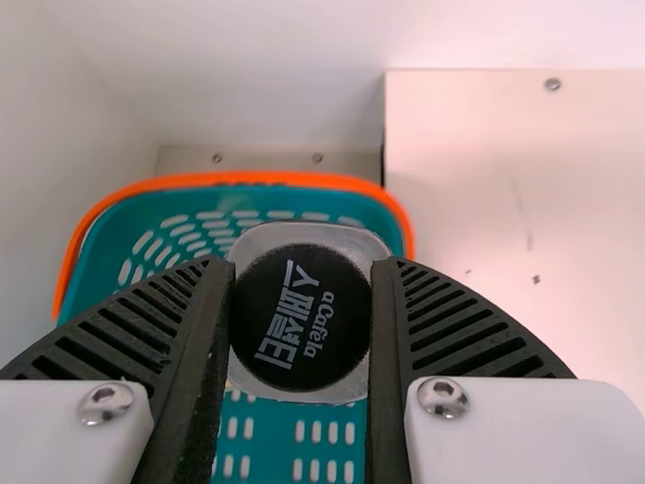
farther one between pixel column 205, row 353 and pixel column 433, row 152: Pixel column 433, row 152.
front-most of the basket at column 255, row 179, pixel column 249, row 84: The basket at column 255, row 179.
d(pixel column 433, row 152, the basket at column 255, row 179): 17.3 centimetres.
